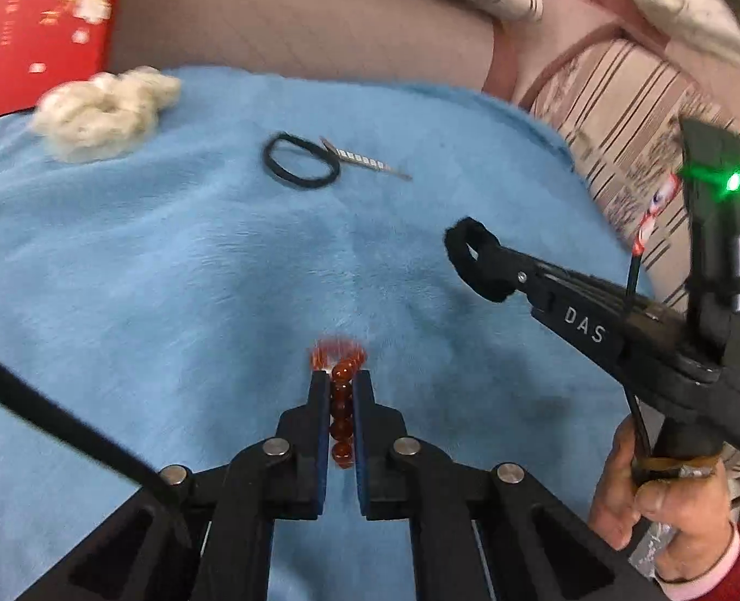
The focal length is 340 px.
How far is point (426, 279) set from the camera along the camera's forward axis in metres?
0.214

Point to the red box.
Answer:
(29,1)

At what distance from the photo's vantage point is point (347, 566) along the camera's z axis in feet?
0.363

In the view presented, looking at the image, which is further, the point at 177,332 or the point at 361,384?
the point at 177,332

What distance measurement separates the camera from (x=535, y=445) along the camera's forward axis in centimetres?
17.7

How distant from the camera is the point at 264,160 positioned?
8.00 inches

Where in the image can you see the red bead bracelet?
[340, 404]

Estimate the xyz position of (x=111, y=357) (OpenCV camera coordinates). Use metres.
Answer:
(-0.114, 0.026, 0.114)

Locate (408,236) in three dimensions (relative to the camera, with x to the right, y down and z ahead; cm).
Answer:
(2.6, -4.4, 22.7)

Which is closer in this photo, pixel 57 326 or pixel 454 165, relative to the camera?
pixel 57 326

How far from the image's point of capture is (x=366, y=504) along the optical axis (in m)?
0.063

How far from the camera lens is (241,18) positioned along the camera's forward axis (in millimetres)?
265

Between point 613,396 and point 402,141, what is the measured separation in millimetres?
307

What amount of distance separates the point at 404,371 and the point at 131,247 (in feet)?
0.528

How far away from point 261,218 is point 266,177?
3.8 centimetres

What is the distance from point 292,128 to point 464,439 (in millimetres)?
260

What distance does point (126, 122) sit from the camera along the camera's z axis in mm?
166

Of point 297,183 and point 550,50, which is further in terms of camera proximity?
point 550,50

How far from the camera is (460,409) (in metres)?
0.174
